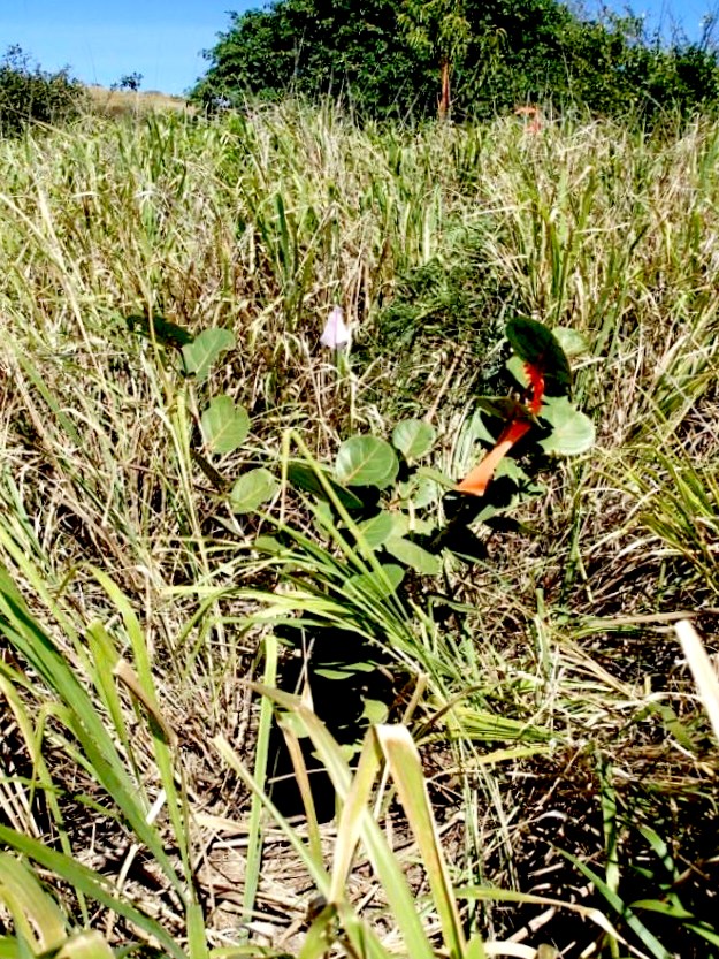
**The round green leaf @ (540,350) and the point at (138,229): which of them is farther from the lens?**
The point at (138,229).

**Give me the range from the camera to the orange plastic ribbon @ (505,438).**
About 7.0 feet.

**Estimate the distance from the camera to the point at (550,532).**
About 7.5 feet.

